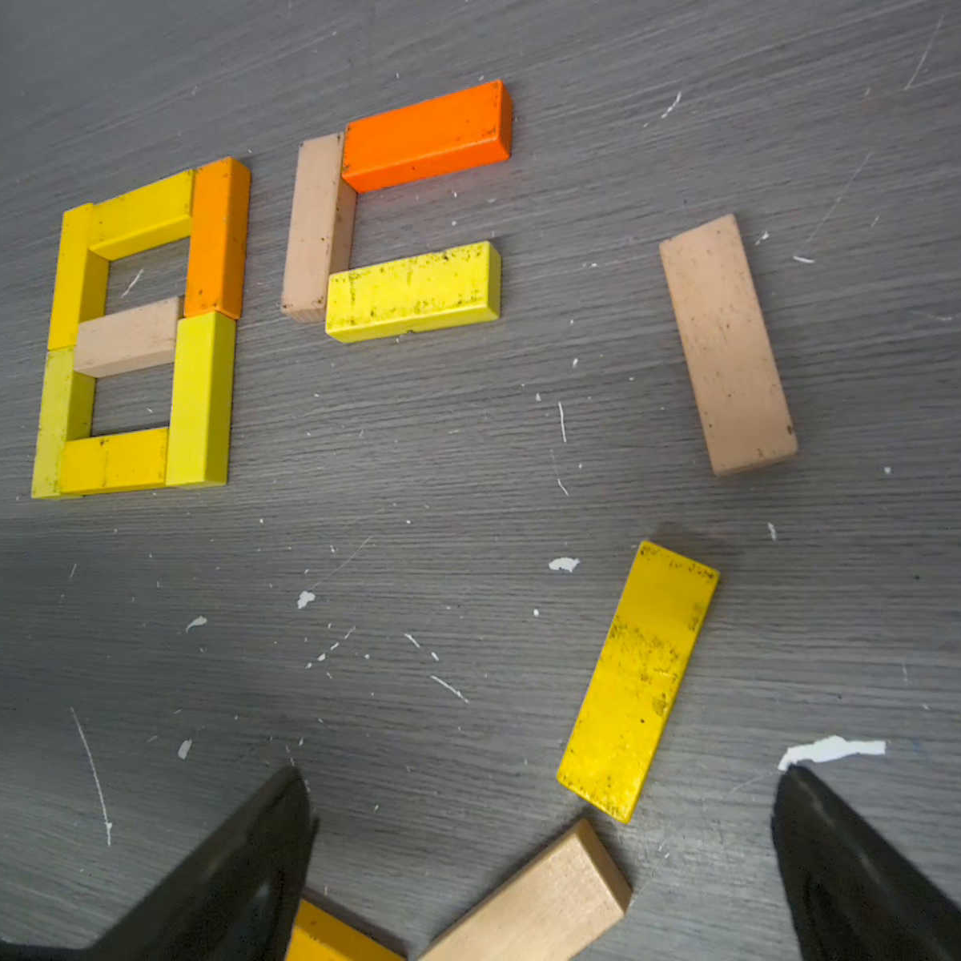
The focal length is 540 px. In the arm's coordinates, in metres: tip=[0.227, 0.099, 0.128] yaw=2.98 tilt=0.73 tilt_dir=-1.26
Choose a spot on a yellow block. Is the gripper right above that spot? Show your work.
Yellow block: pixel (637, 679)
Spot straight below the gripper: (670, 687)
Offset right in the picture ≈ -0.012 m
Offset up in the picture ≈ 0.002 m
Picture right, in the arm's axes = (cos(yaw), sin(yaw)) = (cos(2.98), sin(2.98)) = (-0.987, 0.161)
Picture up, in the arm's axes = (-sin(yaw), cos(yaw)) = (-0.161, -0.987)
Move = offset right · picture right + offset up · picture up = -0.012 · (-0.987, 0.161) + 0.002 · (-0.161, -0.987) = (0.012, -0.004) m
Goal = tip + move = (0.227, 0.099) + (0.012, -0.004) = (0.239, 0.095) m
Distance to move = √(0.012² + (-0.004)²) = 0.013 m
Lined up (within 0.02 m)? 0.013 < 0.02, so yes
